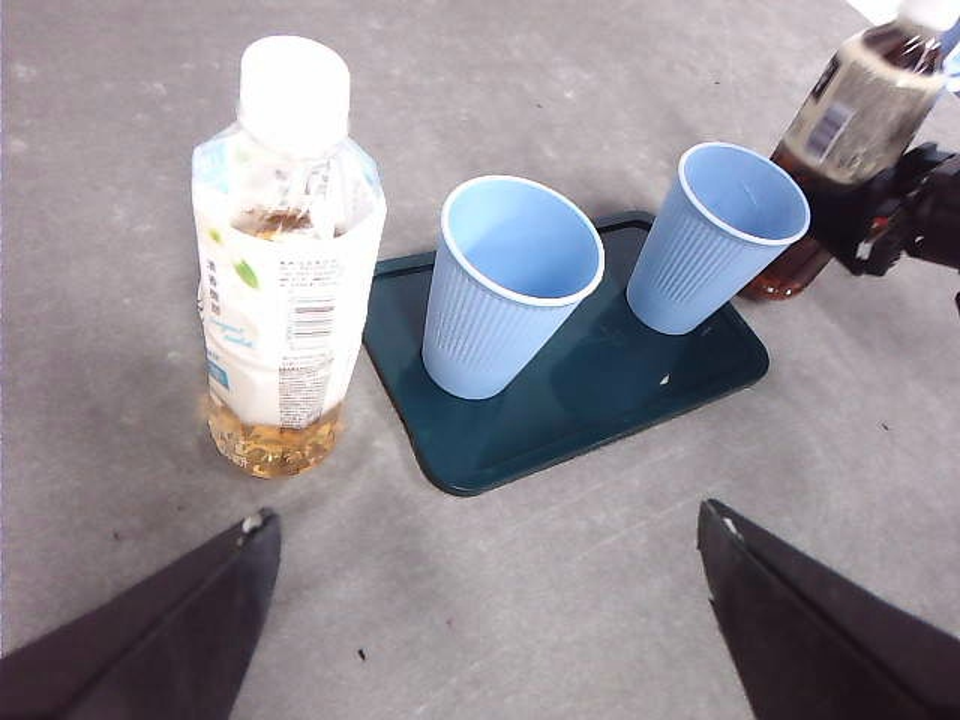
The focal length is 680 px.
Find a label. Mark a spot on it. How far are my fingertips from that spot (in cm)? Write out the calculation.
Where the fingertips would meet: at (496, 524), depth ~ 12.3 cm
Label: at (281, 303), depth ~ 22.7 cm
Ahead = object depth - fingertip depth = 22.7 - 12.3 = 10.4 cm
Right of the fingertips ~ -7.1 cm
Down from the fingertips ~ -4.9 cm
Straight-line distance = sqrt(ahead**2 + right**2 + down**2) = sqrt(10.4**2 + (-7.1)**2 + (-4.9)**2) = 13.5 cm
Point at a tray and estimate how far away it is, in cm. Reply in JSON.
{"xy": [608, 378], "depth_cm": 42.3}
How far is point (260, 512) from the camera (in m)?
0.328
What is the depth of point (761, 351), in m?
0.471
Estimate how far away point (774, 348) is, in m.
0.488
